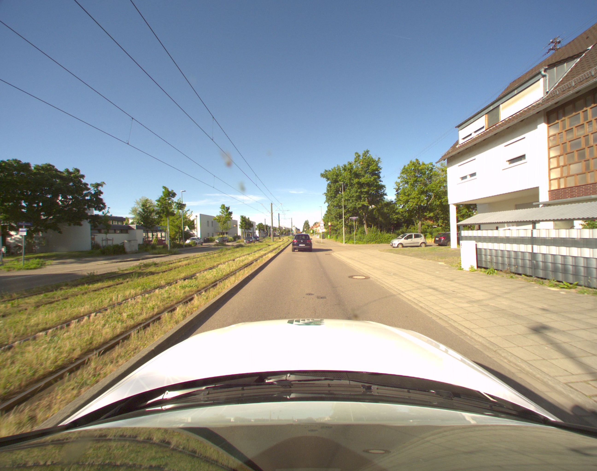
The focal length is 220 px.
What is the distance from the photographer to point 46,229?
2342cm

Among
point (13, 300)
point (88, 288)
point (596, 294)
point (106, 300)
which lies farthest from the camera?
point (88, 288)

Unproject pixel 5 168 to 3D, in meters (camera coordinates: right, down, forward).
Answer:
(-25.52, -5.55, 19.18)

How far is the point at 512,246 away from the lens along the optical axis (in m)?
6.34

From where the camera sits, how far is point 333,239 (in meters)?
41.1

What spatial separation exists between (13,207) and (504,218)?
33.8 metres

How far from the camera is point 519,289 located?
5164mm

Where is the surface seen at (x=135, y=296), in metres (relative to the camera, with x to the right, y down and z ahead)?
(-4.42, 1.64, 5.91)

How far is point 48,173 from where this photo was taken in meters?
21.6

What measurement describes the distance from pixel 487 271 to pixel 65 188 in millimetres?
32033

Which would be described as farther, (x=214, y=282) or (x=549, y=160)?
(x=549, y=160)

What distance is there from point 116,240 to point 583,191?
48342mm

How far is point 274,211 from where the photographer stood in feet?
134

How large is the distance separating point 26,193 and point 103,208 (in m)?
5.03

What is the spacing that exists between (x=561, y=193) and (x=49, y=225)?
39720 mm

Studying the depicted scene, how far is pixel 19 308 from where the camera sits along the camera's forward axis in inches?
205

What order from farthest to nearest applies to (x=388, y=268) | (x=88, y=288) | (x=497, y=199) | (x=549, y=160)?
(x=497, y=199), (x=549, y=160), (x=388, y=268), (x=88, y=288)

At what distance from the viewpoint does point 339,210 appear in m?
33.3

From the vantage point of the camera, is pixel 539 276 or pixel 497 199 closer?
pixel 539 276

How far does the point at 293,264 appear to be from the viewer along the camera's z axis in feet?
38.0

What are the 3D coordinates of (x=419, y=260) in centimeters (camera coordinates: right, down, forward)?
(541, 121, 1037)

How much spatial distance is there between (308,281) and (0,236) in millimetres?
23947
